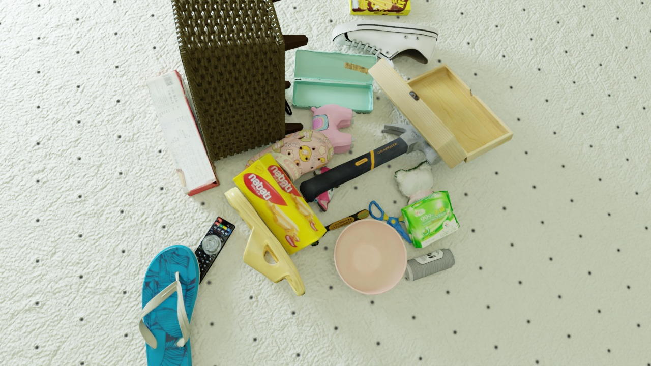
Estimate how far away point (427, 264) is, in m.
0.971
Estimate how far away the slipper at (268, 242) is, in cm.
94.3
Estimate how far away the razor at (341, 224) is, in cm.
100.6
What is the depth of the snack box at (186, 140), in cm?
101.0
